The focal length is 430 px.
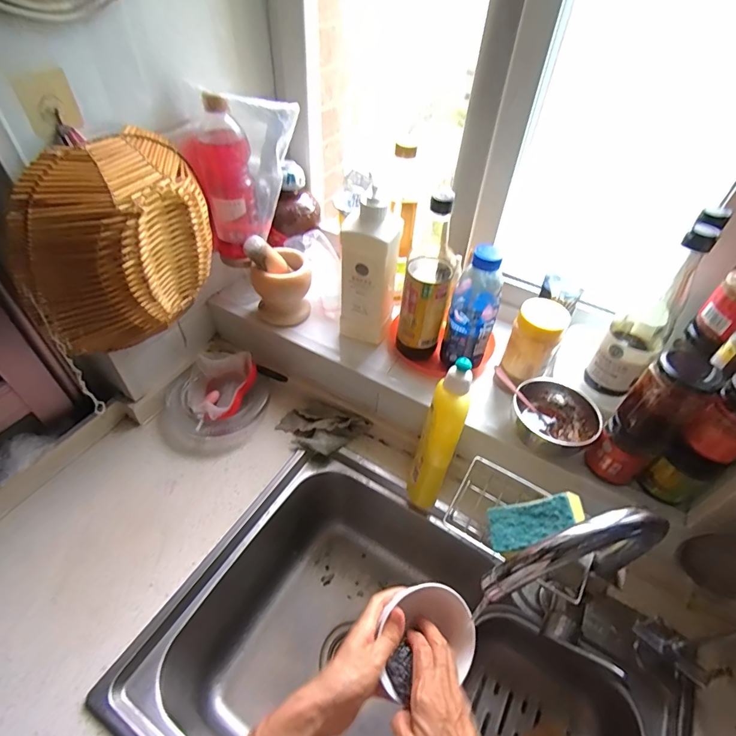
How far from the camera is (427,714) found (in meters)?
0.387

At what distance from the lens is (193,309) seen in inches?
30.60

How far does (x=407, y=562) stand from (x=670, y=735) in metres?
0.427

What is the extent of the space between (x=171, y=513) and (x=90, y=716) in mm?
244

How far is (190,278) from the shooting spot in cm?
65.5

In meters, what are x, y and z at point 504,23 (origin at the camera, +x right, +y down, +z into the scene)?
(0.171, -0.431, 0.533)

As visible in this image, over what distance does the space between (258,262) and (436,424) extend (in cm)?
37.4

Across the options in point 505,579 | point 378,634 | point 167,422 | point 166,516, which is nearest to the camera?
point 505,579

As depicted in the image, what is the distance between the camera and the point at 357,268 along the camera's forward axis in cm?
64.6

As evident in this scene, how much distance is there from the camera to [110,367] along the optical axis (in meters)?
0.684

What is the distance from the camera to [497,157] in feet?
2.064

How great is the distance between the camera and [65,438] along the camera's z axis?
2.266 ft

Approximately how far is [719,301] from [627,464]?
0.235 meters

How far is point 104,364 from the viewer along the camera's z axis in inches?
26.64

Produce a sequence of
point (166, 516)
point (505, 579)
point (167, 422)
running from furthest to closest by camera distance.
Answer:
point (167, 422)
point (166, 516)
point (505, 579)

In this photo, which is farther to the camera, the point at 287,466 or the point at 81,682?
the point at 287,466

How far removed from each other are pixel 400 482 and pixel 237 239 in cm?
48.9

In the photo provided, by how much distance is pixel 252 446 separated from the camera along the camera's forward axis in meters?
0.748

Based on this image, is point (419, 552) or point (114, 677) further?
point (419, 552)

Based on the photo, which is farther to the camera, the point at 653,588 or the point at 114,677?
the point at 653,588

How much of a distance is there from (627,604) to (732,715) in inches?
5.39

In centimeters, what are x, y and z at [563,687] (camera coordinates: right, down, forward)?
(27.1, 44.3, 59.2)

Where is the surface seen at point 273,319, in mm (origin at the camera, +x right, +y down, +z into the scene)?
(-167, -87, 757)
